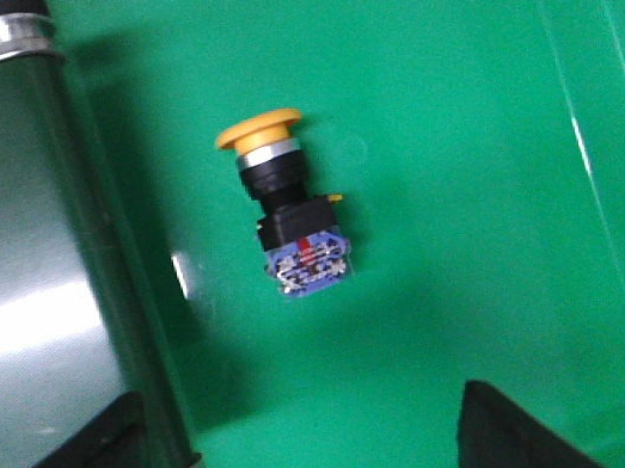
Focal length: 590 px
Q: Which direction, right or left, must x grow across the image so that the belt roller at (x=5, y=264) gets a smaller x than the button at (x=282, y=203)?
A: right
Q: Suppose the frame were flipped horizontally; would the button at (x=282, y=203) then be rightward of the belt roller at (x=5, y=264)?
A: no
